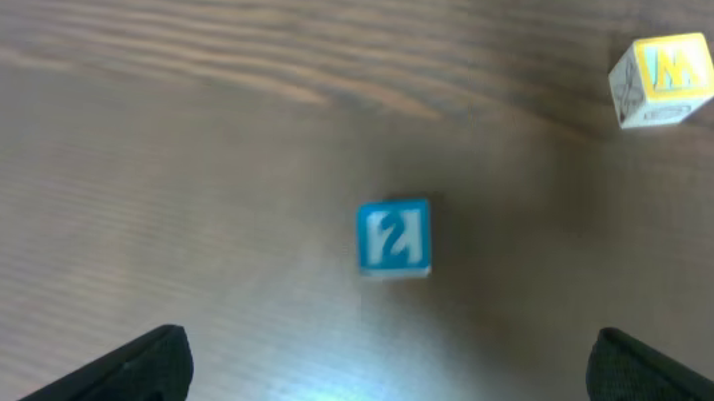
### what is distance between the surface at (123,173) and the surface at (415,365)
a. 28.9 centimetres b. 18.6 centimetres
b

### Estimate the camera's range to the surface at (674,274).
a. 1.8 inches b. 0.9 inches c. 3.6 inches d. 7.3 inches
d

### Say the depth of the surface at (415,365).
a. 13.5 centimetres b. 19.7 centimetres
b

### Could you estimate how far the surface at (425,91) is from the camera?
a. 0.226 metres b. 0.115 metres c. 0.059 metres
a

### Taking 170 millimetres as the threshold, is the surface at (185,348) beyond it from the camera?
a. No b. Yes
a

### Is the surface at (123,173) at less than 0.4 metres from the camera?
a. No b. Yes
b

